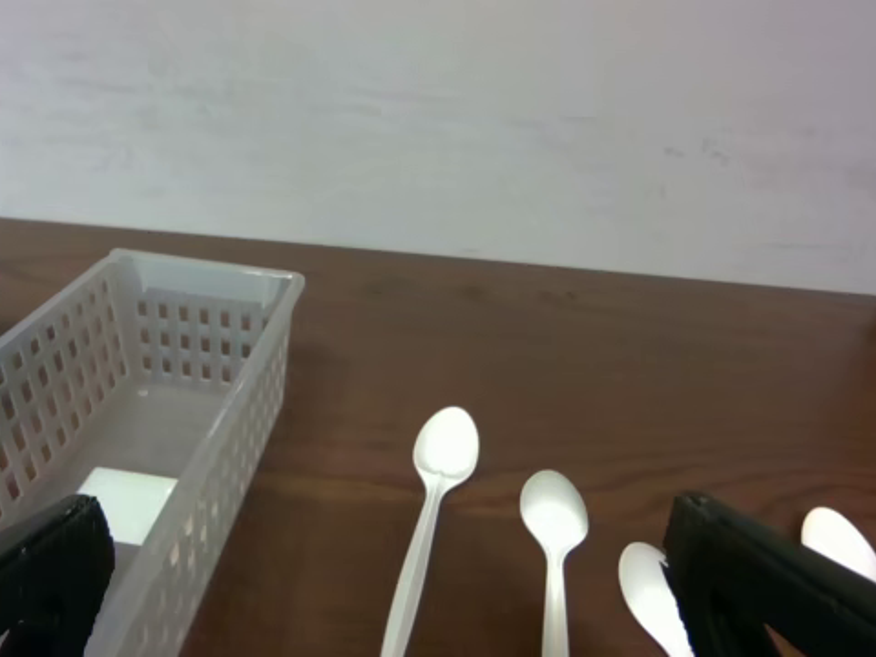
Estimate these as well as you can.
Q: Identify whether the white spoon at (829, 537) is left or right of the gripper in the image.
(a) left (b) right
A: (b) right
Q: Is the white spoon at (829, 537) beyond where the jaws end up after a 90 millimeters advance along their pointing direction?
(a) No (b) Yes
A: (b) Yes
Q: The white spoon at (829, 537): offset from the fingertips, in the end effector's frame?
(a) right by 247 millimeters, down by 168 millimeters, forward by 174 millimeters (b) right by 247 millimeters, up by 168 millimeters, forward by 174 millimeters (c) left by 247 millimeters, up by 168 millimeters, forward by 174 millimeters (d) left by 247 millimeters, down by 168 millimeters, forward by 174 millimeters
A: (a) right by 247 millimeters, down by 168 millimeters, forward by 174 millimeters
